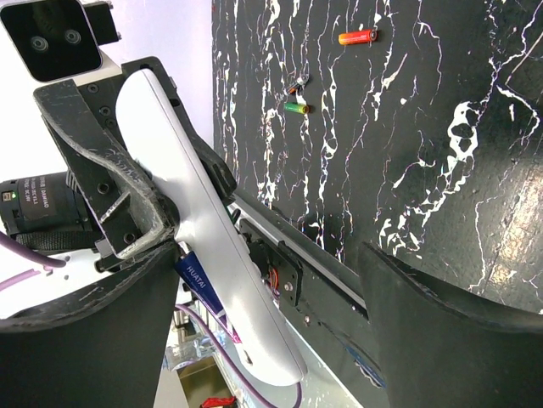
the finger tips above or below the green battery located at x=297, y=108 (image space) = Below.
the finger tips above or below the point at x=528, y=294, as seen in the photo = Above.
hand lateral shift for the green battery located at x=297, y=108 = Right 3.1 cm.
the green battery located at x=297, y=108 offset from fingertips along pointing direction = 28.6 cm.
